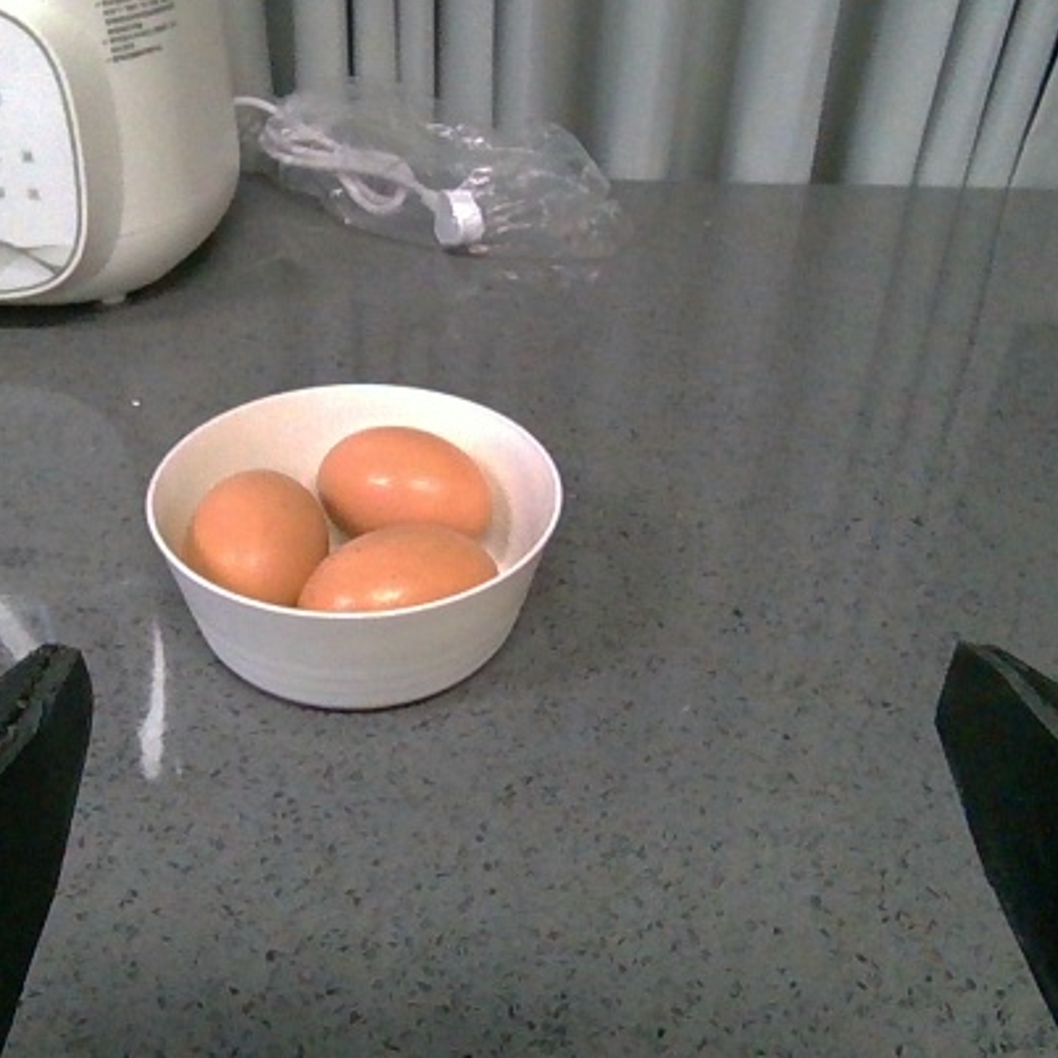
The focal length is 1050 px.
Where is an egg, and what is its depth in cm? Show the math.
Pixel: (259, 538)
Endpoints: (198, 503), (316, 562)
Span in pixels = sqrt((316 - 198)**2 + (562 - 503)**2) = 132 px
Real span ~ 4.0 cm
Depth = focal length * real span / span in pixels = 1050 * 4.0 / 132 = 31.8 cm
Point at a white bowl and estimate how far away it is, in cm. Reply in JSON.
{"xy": [306, 656], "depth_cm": 27.0}
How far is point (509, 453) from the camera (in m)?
0.333
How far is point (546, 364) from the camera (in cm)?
47.9
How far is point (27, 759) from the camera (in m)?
0.087
